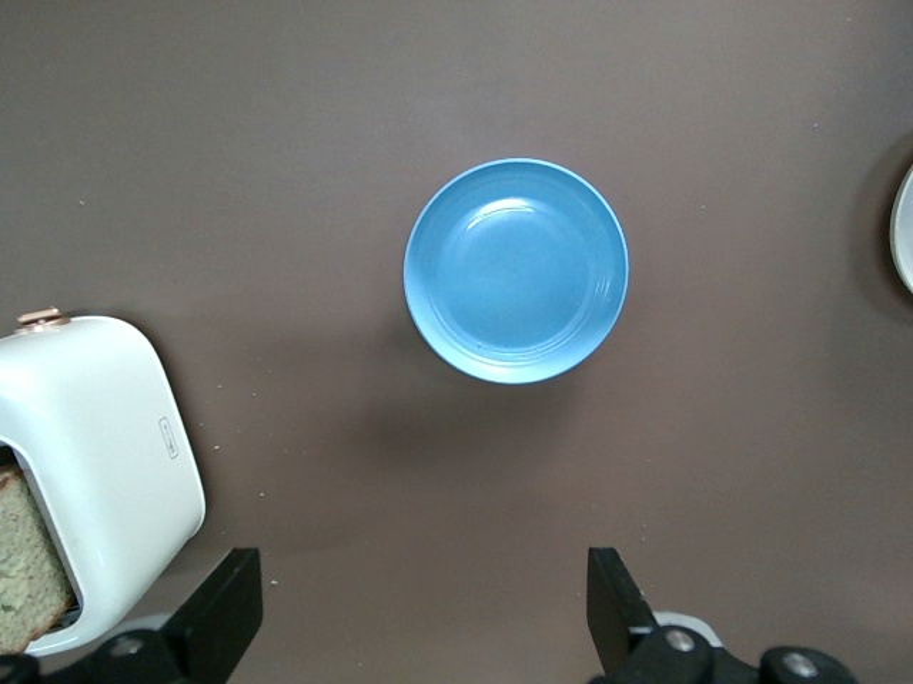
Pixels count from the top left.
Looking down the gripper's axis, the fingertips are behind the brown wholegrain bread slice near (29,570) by 19.2cm.
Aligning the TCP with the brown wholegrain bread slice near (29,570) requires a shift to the left.
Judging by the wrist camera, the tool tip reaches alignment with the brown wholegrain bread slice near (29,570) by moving down.
